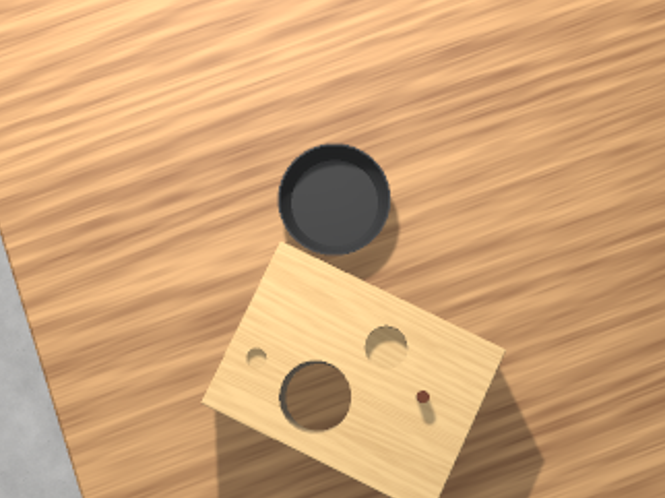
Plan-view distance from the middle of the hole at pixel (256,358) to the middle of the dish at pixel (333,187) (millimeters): 102
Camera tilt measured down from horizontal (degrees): 84
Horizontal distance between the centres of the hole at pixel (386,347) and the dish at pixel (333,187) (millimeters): 92
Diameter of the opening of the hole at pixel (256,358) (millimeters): 11
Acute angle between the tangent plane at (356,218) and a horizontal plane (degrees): 0
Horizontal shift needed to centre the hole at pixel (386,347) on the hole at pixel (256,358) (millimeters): 70
